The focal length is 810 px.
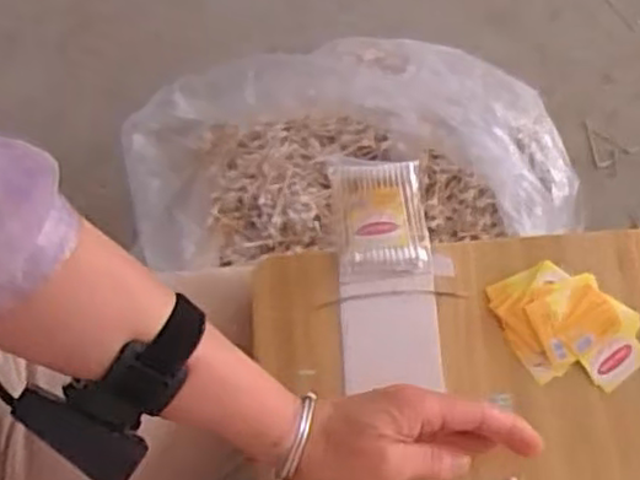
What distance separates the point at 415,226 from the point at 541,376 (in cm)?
12.5

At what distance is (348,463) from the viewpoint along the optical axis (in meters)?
0.415

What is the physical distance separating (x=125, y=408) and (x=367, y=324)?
165 mm

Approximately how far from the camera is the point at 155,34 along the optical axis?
1.264 meters

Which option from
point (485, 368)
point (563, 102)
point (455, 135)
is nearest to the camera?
point (485, 368)

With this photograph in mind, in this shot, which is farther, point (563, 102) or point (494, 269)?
point (563, 102)

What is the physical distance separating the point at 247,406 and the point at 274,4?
928mm

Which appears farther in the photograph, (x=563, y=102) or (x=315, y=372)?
(x=563, y=102)

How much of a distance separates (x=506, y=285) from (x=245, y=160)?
522 mm

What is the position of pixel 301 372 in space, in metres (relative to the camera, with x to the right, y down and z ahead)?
(-0.011, 0.083, 0.511)

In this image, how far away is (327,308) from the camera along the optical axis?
0.523 metres

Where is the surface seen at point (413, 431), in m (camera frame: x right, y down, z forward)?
(0.049, 0.100, 0.419)

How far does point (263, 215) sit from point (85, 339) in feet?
1.780

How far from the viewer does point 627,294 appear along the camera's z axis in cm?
50.8

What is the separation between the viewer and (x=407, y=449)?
0.417 metres

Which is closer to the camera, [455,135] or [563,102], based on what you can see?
[455,135]

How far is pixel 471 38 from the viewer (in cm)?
115.1

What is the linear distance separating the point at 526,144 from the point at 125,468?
651mm

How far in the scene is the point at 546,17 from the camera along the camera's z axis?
1127mm

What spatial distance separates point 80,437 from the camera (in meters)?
0.421

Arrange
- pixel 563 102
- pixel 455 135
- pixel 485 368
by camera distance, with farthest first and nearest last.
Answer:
pixel 563 102, pixel 455 135, pixel 485 368

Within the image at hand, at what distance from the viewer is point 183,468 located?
570 millimetres

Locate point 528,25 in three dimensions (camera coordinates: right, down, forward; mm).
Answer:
(295, -304, 1131)
